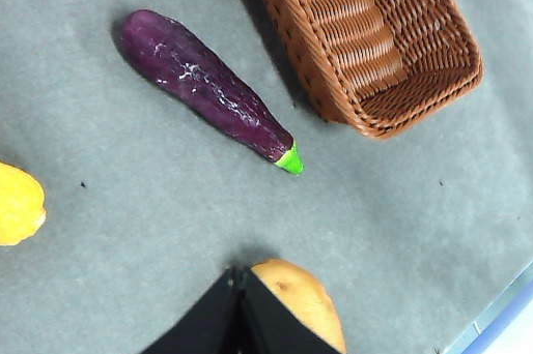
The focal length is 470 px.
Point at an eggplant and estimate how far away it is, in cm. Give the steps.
Position in the image: (160, 47)
Edge pixels: (124, 19), (300, 160)
Size in pixels = sqrt((300 - 124)**2 + (160 - 19)**2) = 226 px
True size ~ 16.2 cm
Distance from the camera = focal length * true size / size in pixels = 470 * 16.2 / 226 = 33.7 cm
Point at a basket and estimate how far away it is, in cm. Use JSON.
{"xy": [371, 27], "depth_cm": 46.3}
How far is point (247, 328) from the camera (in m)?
0.104
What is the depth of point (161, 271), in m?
0.309
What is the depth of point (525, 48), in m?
0.621
